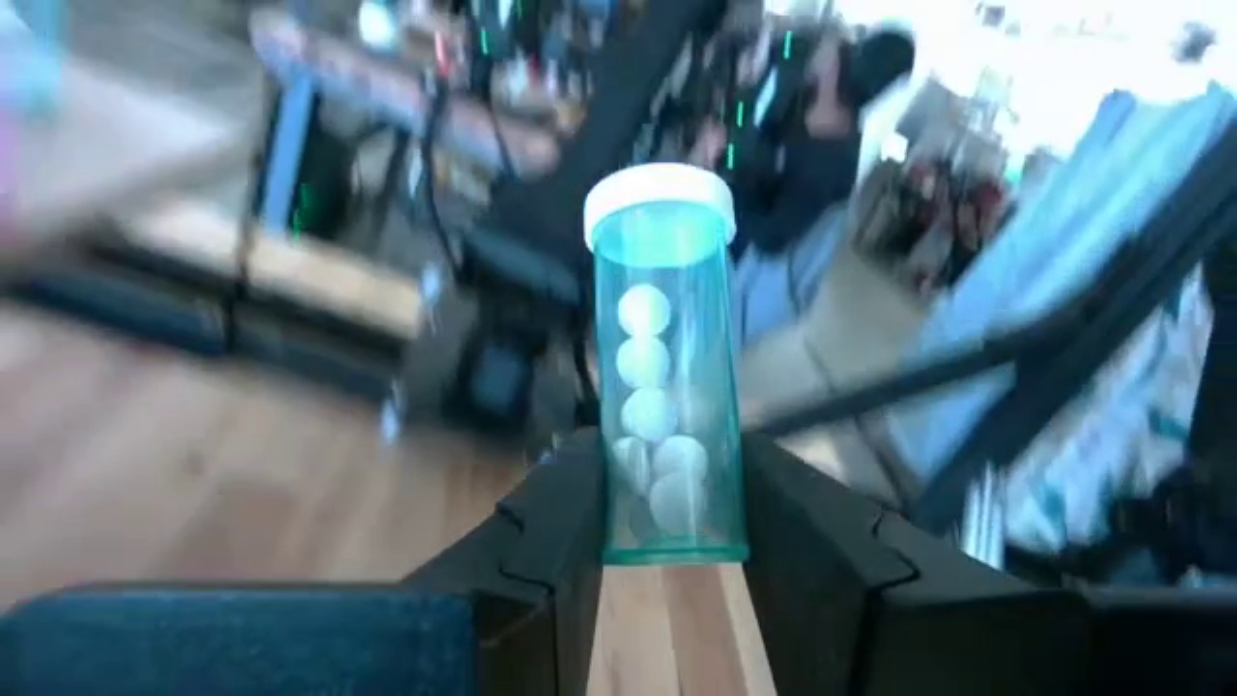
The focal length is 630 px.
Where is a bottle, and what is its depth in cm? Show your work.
Position in the image: (660, 205)
Endpoints: (657, 164), (673, 562)
Span in the image = √((673 - 657)² + (562 - 164)²) = 398 px
True span ≈ 6.4 cm
Depth = focal length · true span / span in the image = 630 · 6.4 / 398 = 10.1 cm
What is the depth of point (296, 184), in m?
1.398
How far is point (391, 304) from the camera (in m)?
0.507
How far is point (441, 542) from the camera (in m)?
0.337
